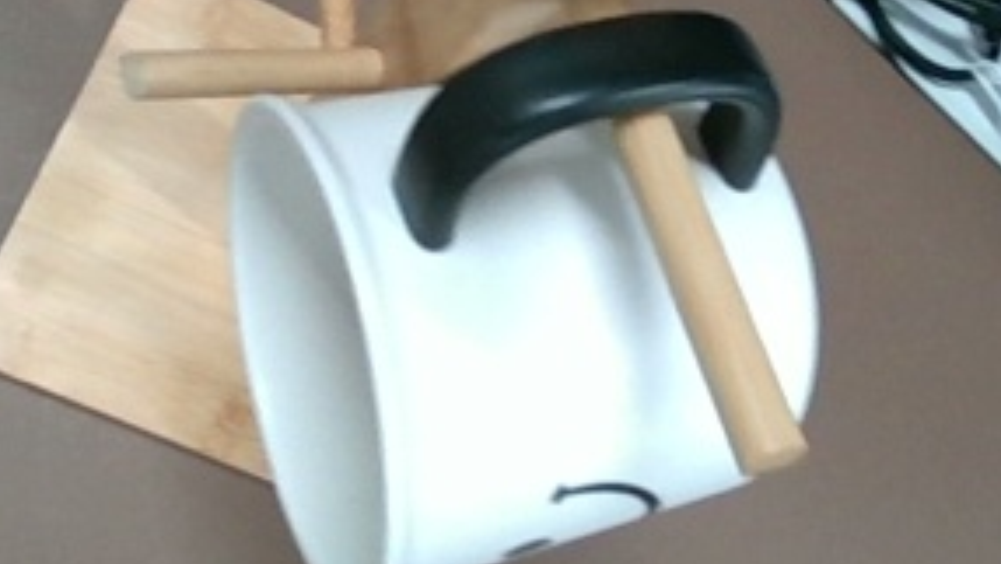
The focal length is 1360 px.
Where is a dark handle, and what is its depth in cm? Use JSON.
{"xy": [628, 64], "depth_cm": 20.0}
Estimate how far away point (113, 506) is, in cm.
46.7
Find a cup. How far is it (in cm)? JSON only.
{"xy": [481, 390], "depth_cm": 21.3}
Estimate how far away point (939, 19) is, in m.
0.639
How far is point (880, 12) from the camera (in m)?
0.624
